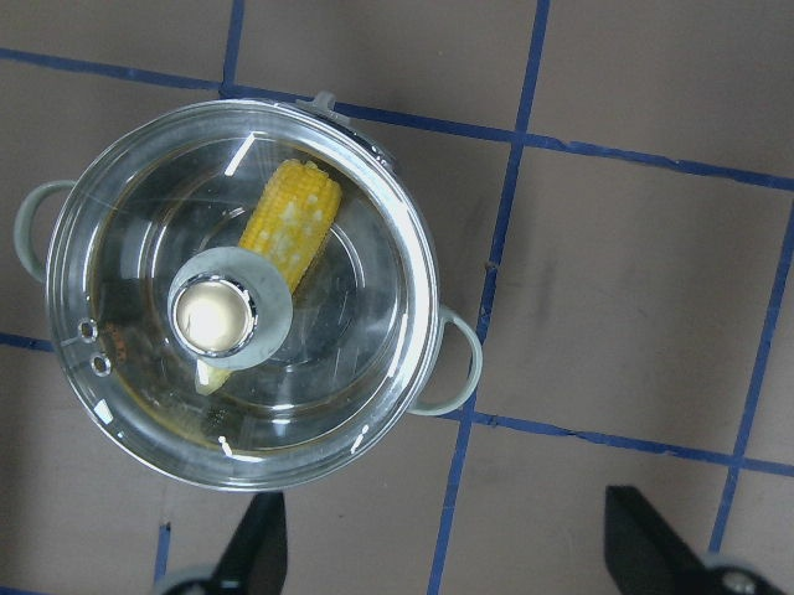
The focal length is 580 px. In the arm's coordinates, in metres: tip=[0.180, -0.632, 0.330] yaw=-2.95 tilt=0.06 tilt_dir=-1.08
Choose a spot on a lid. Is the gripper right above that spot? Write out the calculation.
Lid: pixel (263, 381)
Where the gripper would land: (426, 373)
Gap right in the picture ≈ -0.124 m
Gap up in the picture ≈ -0.019 m
Picture right, in the arm's axes = (cos(yaw), sin(yaw)) = (cos(-2.95), sin(-2.95)) = (-0.982, -0.190)
Picture up, in the arm's axes = (-sin(yaw), cos(yaw)) = (0.190, -0.982)
Move = gap right × picture right + gap up × picture up = -0.124 × (-0.982, -0.190) + (-0.019) × (0.190, -0.982) = (0.118, 0.042) m
New position = tip + move = (0.180, -0.632) + (0.118, 0.042) = (0.298, -0.590) m
Length of the move = √(0.118² + 0.042²) = 0.125 m
Lined up (within 0.02 m)? 0.125 ≥ 0.02, so no
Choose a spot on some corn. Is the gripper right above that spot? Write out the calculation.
Corn: pixel (295, 210)
Where the gripper would land: (426, 373)
Gap right in the picture ≈ -0.085 m
Gap up in the picture ≈ 0.106 m
Picture right, in the arm's axes = (cos(yaw), sin(yaw)) = (cos(-2.95), sin(-2.95)) = (-0.982, -0.190)
Picture up, in the arm's axes = (-sin(yaw), cos(yaw)) = (0.190, -0.982)
Move = gap right × picture right + gap up × picture up = -0.085 × (-0.982, -0.190) + 0.106 × (0.190, -0.982) = (0.104, -0.088) m
New position = tip + move = (0.180, -0.632) + (0.104, -0.088) = (0.284, -0.720) m
Length of the move = √(0.104² + (-0.088)²) = 0.136 m
Lined up (within 0.02 m)? 0.136 ≥ 0.02, so no
